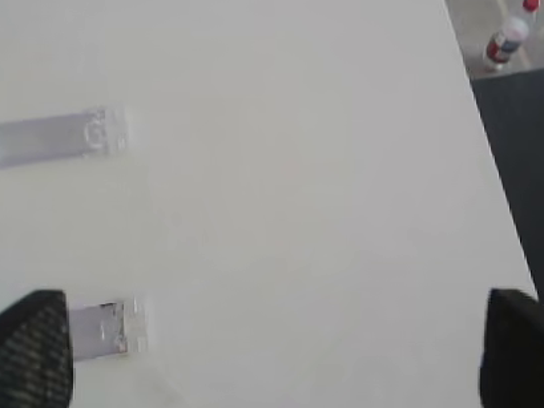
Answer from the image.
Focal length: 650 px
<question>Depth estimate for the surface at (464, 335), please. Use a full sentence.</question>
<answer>The depth at the surface at (464, 335) is 458 millimeters.</answer>
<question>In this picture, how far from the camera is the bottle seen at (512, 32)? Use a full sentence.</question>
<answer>From where the picture was taken, the bottle seen at (512, 32) is about 1437 millimeters away.</answer>
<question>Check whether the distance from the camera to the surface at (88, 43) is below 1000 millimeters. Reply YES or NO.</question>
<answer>YES</answer>
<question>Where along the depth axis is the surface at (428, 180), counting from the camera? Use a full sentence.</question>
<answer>Measured from the camera, the surface at (428, 180) is 500 millimeters away.</answer>
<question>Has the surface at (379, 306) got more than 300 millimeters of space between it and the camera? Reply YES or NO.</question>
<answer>YES</answer>
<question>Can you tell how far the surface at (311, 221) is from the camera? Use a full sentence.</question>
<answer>Along the camera's viewing axis, the surface at (311, 221) is 481 millimeters out.</answer>
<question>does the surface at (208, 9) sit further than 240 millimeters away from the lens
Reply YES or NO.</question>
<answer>YES</answer>
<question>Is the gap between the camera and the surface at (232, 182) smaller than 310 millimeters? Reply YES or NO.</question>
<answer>NO</answer>
